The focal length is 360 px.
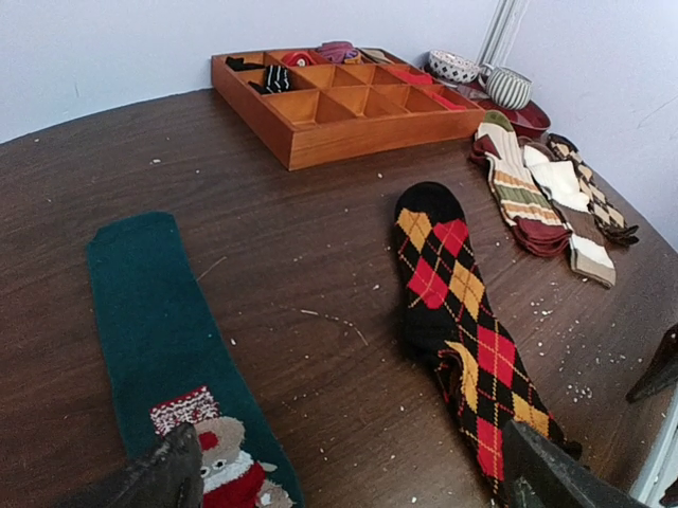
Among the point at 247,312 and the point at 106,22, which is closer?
the point at 247,312

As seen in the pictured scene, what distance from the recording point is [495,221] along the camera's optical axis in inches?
15.19

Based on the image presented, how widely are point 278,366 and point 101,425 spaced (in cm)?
12.7

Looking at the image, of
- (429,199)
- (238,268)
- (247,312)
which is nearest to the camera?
(247,312)

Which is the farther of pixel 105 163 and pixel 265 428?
pixel 105 163

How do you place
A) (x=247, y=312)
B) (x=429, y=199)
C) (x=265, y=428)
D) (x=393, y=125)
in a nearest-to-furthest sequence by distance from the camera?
(x=265, y=428) → (x=247, y=312) → (x=429, y=199) → (x=393, y=125)

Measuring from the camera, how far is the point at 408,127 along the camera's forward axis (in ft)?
1.390

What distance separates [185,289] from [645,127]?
2.750 ft

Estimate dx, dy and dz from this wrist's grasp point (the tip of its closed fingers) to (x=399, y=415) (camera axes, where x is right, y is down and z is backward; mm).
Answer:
(33, 49, -128)

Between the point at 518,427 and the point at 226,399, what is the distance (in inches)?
6.57

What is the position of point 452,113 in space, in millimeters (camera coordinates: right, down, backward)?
(147, -211, -457)

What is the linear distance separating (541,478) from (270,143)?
389mm

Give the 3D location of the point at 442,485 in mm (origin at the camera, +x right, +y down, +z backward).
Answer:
(60, 142, -194)

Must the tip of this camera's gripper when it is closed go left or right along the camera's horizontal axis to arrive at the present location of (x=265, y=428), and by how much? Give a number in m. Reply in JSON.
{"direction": "left", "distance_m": 0.050}

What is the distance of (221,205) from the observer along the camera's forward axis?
31.6 cm

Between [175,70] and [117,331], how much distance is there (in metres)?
0.423

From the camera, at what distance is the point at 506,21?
686 millimetres

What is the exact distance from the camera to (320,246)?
12.05 inches

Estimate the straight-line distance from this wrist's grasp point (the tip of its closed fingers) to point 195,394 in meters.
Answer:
0.135

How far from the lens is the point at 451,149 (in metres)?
0.479

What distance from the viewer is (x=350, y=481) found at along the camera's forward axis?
188 mm

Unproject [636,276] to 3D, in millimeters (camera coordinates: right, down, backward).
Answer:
(405, 18, -390)

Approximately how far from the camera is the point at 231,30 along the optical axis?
0.443 meters

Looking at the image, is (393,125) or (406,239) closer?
(406,239)

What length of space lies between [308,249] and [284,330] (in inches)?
3.22

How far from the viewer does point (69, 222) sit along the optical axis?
26.5cm

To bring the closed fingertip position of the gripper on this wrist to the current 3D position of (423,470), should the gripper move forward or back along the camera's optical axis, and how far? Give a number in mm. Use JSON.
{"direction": "forward", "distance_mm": 105}
